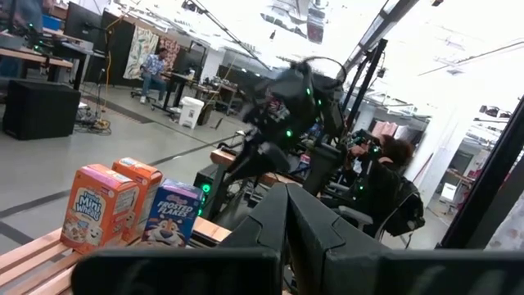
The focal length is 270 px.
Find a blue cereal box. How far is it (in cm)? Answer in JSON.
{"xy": [177, 201], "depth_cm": 41.5}
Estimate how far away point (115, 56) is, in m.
4.34
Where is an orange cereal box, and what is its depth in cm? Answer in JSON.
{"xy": [104, 192], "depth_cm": 36.6}
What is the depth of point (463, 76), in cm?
438.2
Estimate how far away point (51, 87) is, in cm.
284.8
